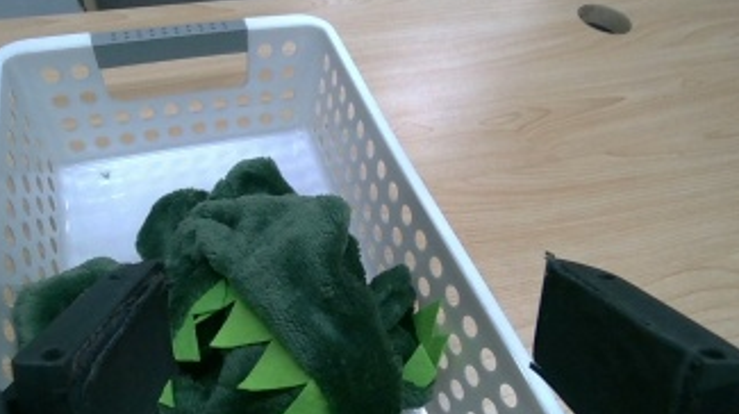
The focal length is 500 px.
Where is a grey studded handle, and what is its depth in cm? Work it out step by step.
Position in the image: (144, 46)
Edge pixels: (95, 51), (246, 37)
Size in the image = sqrt((246 - 95)**2 + (51 - 37)**2) = 152 px
Physical size ~ 7.8 cm
Distance = focal length * physical size / size in the image = 500 * 7.8 / 152 = 25.7 cm
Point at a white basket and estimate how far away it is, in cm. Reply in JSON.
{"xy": [87, 151], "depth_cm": 28.7}
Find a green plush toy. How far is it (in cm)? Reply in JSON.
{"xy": [308, 349], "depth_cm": 13.4}
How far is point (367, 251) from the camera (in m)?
0.260
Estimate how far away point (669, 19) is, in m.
0.456
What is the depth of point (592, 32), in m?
0.431
